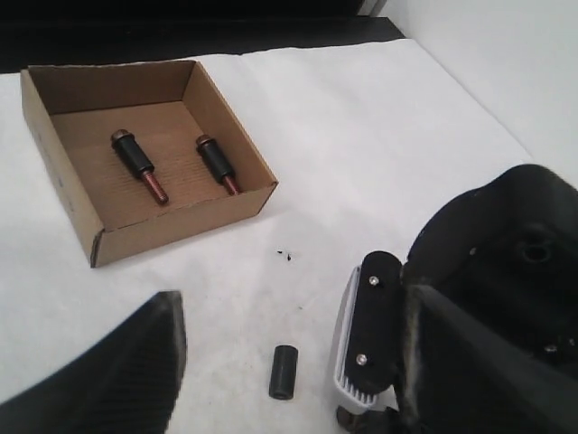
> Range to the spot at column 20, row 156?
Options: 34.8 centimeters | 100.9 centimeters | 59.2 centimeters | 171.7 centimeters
34.8 centimeters
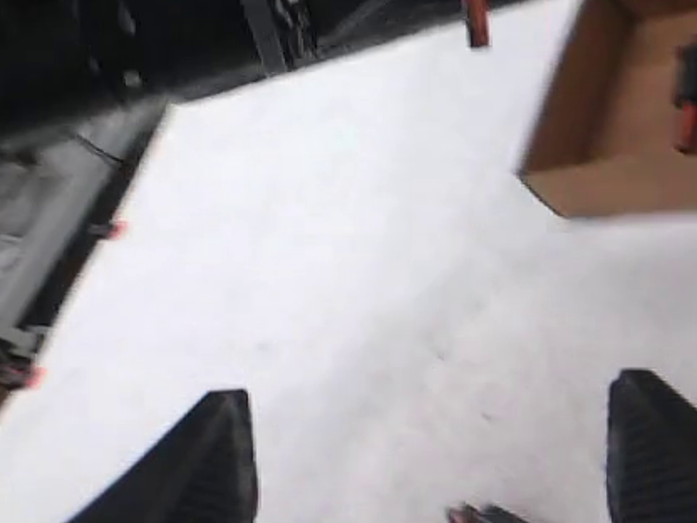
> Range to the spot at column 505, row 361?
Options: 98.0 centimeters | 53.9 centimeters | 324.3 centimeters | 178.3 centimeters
53.9 centimeters
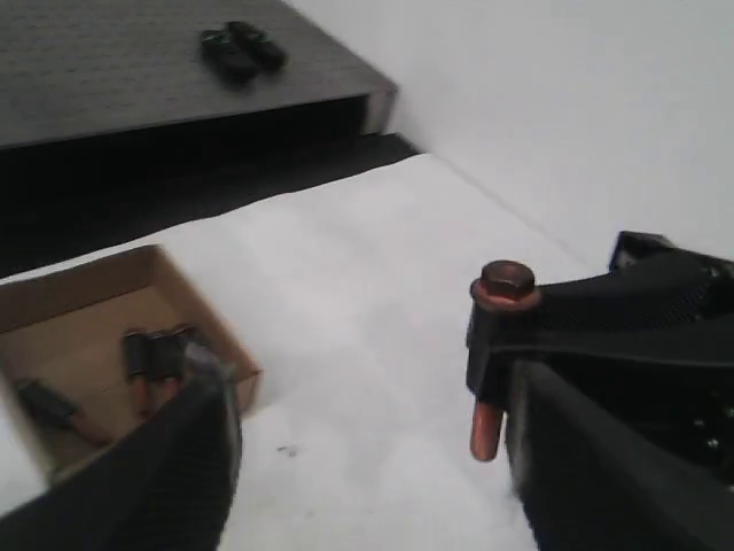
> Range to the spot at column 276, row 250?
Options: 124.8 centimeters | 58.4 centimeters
58.4 centimeters
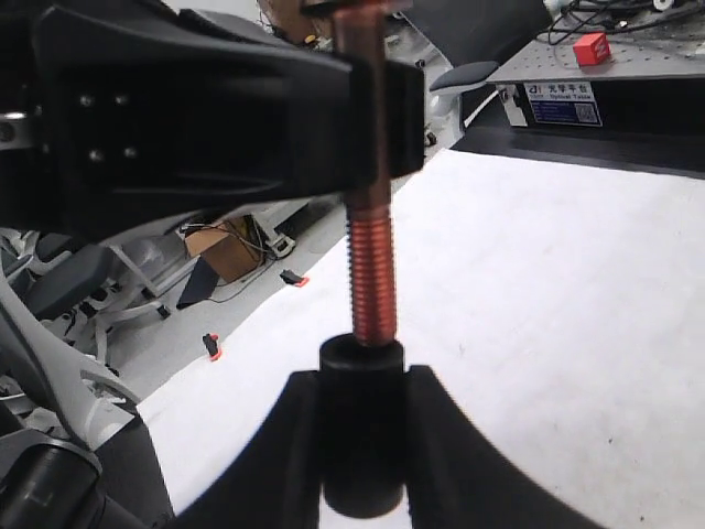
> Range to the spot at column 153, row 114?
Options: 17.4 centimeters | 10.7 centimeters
10.7 centimeters
